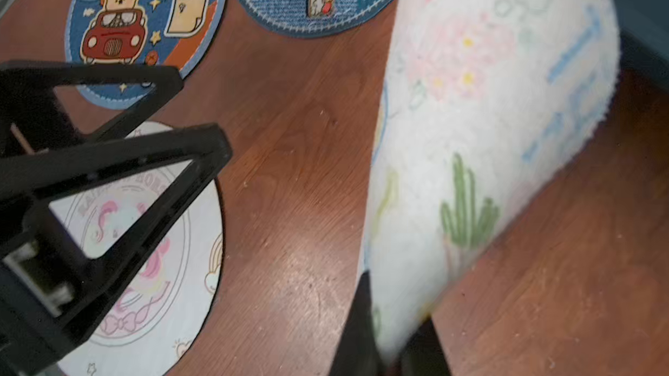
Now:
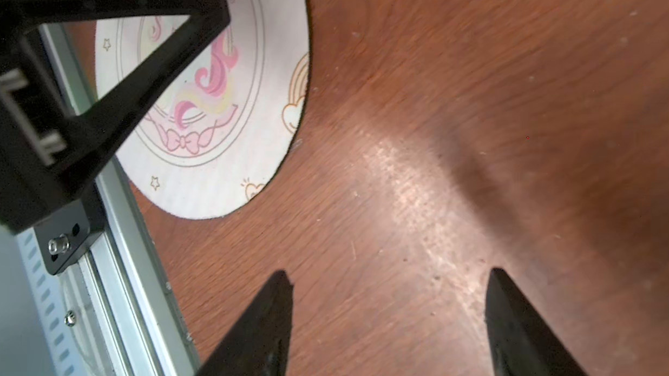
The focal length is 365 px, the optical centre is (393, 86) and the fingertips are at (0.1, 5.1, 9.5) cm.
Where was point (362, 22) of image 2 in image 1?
[257, 207]
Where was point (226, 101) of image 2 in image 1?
[160, 280]
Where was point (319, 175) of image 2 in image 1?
[234, 320]
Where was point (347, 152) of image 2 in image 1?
[252, 298]
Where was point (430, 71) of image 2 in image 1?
[300, 231]
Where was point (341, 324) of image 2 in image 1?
out of view
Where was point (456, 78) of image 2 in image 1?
[315, 232]
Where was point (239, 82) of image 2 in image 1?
[170, 263]
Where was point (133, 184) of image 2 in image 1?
out of view
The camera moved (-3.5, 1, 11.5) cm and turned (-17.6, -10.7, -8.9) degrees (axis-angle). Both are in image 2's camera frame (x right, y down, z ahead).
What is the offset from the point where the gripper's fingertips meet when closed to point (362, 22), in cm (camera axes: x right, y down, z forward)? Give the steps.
In image 1: (257, 207)
Lens distortion: small, but non-square pixels can throw off triangulation
Depth ≈ 15.4 cm
Right of the camera ≈ -1.3 cm
Down from the camera ≈ -2.5 cm
From the fingertips = (right, down, depth) - fingertips = (-1.3, -2.5, 15.4) - (0.1, 5.1, 9.5) = (-1.4, -7.6, 5.9) cm
Would the fingertips close on that exact spot? no
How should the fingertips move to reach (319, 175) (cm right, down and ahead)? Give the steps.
In image 1: (234, 320)
Lens distortion: small, but non-square pixels can throw off triangulation
Depth ≈ 16.7 cm
Right of the camera ≈ -3.4 cm
Down from the camera ≈ 3.8 cm
From the fingertips = (right, down, depth) - fingertips = (-3.4, 3.8, 16.7) - (0.1, 5.1, 9.5) = (-3.5, -1.3, 7.2) cm
Would the fingertips close on that exact spot? no
